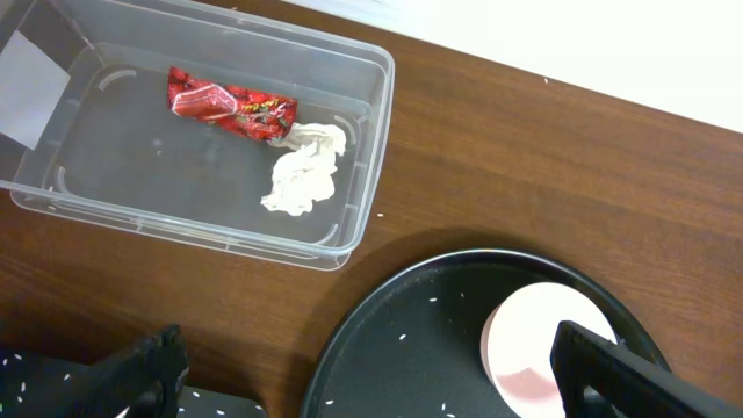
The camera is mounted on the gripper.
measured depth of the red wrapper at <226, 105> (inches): 15.0
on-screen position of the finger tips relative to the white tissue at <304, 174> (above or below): below
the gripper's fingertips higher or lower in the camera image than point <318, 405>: higher
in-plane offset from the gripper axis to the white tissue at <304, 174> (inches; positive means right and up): (-2.6, -2.3)
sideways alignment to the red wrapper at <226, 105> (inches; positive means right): -5.8
